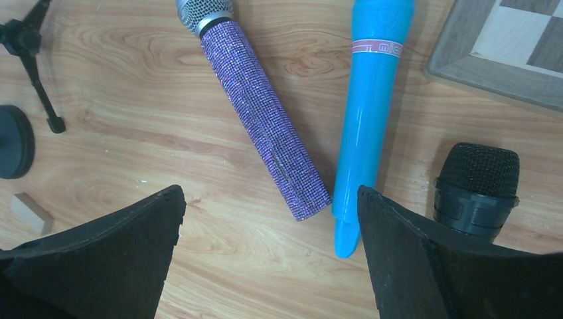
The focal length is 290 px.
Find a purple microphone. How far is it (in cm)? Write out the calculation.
Location: (206, 14)
Edge pixels: (237, 112), (273, 91)
Size in the image = sqrt((273 - 237)^2 + (112 - 91)^2) = 42 px
Real size: about 3.7 cm
Depth = focal length * real size / size in the image = 290 * 3.7 / 42 = 25.5 cm
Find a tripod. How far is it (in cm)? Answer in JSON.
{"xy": [20, 36], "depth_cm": 34.4}
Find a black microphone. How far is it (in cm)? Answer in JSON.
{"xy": [475, 199], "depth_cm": 18.0}
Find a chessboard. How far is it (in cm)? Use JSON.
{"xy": [497, 54], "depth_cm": 18.9}
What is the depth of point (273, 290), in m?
0.291
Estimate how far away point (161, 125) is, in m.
0.325
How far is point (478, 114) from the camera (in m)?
0.217
